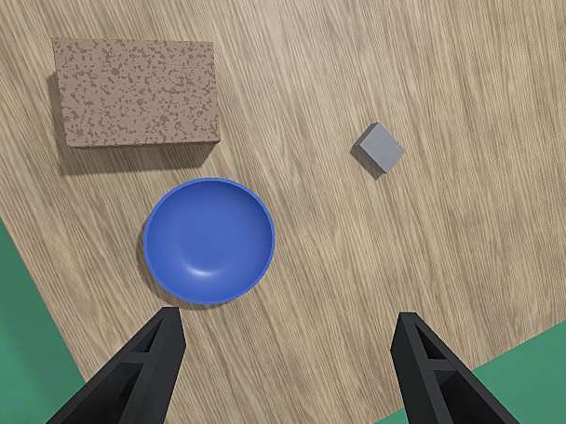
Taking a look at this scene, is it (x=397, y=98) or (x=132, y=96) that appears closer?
(x=132, y=96)

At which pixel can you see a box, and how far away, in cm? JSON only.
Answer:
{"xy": [136, 92], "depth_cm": 27.6}

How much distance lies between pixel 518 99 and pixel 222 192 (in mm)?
365

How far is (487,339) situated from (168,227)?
0.42 metres

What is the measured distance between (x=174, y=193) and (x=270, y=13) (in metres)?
0.19

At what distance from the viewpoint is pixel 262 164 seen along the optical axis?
356 millimetres

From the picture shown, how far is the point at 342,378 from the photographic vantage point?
411 millimetres

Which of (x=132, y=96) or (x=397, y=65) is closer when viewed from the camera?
(x=132, y=96)

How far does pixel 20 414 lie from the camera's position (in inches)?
41.28

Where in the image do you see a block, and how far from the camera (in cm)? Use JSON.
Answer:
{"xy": [379, 148], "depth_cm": 36.7}

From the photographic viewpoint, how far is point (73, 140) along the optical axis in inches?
10.61

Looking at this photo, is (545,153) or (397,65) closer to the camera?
(397,65)

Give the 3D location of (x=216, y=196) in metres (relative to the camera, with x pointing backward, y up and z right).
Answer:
(-0.341, 0.015, -0.063)

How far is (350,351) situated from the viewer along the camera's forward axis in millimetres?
409

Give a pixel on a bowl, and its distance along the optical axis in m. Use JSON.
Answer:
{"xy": [208, 241], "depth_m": 0.349}

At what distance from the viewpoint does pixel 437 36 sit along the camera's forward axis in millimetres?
386

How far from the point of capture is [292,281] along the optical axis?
0.38 metres

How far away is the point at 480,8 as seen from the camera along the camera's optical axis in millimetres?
395

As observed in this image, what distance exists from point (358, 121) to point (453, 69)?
128mm

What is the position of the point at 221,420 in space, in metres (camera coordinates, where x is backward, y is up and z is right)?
(-0.380, -0.221, -0.066)
